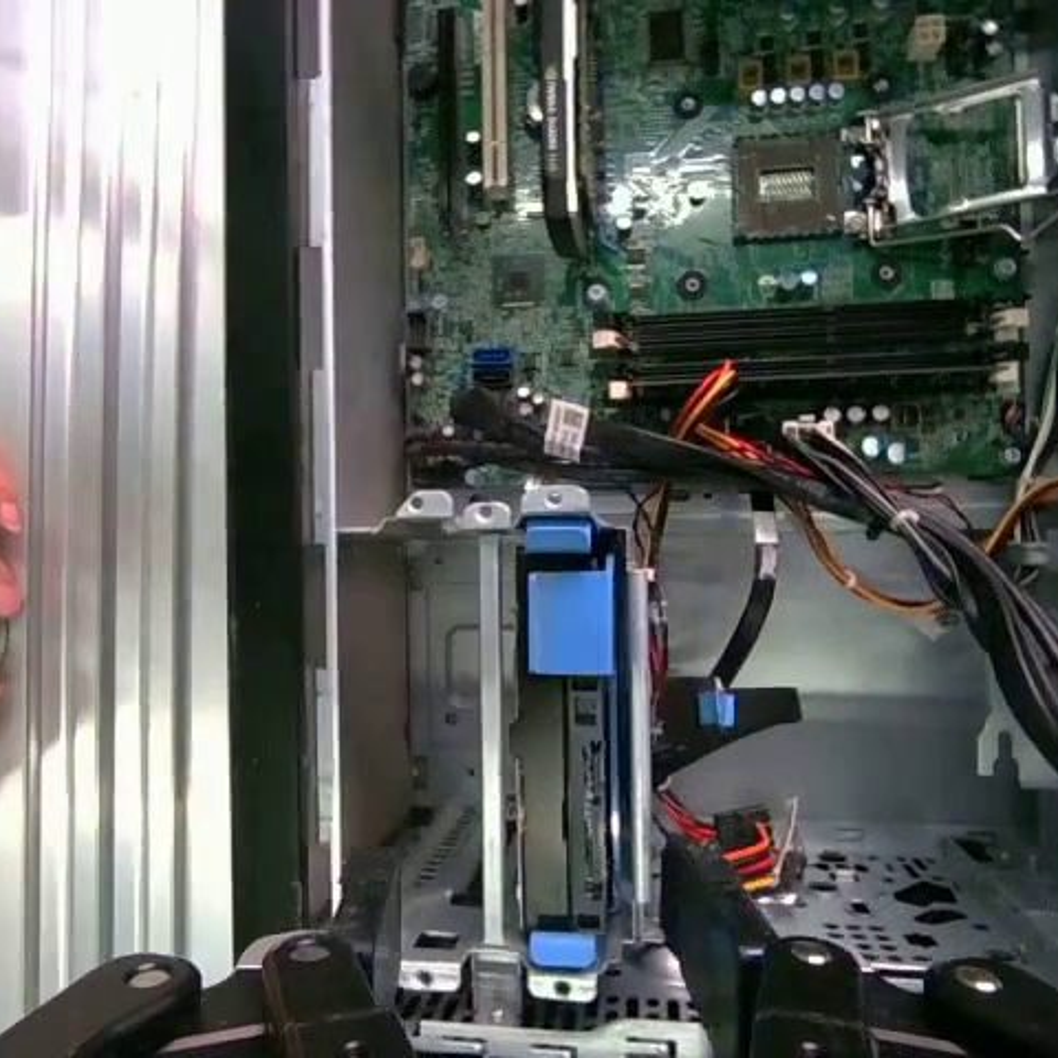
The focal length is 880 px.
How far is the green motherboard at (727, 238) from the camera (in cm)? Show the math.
Actual size ≈ 23.9 cm
Opposite edges: (408, 238), (1012, 238)
Size in the image = 1012 − 408 = 604 px
Distance from the camera = focal length × actual size / size in the image = 880 × 23.9 / 604 = 34.8 cm
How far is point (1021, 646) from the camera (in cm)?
24.6
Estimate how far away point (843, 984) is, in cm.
10.1
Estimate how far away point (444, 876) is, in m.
0.282
